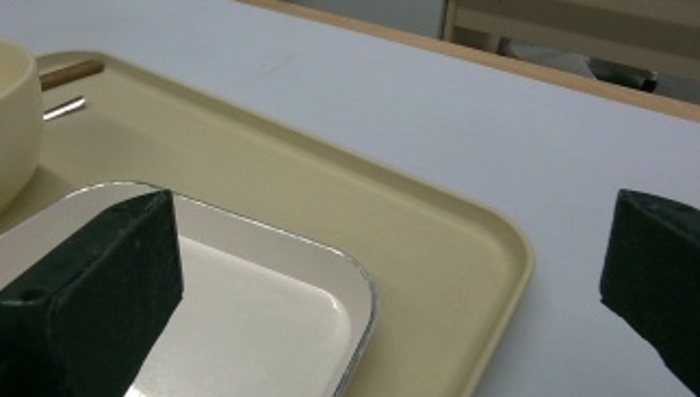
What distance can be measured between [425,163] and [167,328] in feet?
0.556

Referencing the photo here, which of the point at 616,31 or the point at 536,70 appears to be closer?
the point at 536,70

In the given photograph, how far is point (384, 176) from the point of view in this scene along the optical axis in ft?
0.832

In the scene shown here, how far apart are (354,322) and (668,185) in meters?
0.215

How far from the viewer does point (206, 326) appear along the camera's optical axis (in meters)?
0.181

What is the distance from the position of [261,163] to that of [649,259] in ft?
0.712

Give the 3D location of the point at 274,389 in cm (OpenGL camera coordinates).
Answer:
(-2.6, -6.5, -16.2)

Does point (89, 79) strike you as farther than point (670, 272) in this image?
Yes

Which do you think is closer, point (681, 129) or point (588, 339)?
point (588, 339)

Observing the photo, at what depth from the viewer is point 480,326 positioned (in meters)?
0.185

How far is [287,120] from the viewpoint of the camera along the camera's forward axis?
1.041ft

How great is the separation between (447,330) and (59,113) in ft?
0.912

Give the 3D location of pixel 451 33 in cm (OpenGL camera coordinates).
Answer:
(32.2, 52.2, -147.0)

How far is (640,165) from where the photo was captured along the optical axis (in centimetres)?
29.2

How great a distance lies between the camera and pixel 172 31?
44.9cm

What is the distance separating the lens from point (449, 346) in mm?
179

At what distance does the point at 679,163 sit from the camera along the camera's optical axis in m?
0.296
